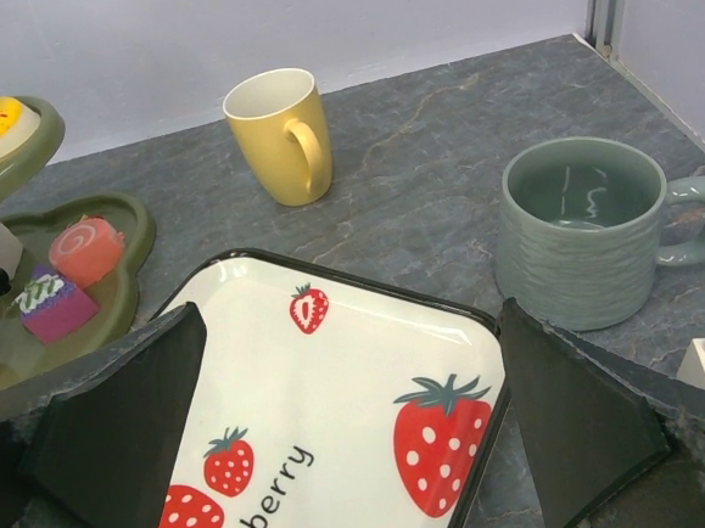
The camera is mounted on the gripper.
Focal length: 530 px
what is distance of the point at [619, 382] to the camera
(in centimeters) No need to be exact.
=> 9 centimeters
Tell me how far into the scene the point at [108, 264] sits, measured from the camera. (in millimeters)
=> 464 millimeters
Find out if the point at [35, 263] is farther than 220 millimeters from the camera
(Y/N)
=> Y
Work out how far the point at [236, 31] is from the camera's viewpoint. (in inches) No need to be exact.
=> 23 inches
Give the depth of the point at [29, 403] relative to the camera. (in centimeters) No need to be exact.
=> 8 centimeters
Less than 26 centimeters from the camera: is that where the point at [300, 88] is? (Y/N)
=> N
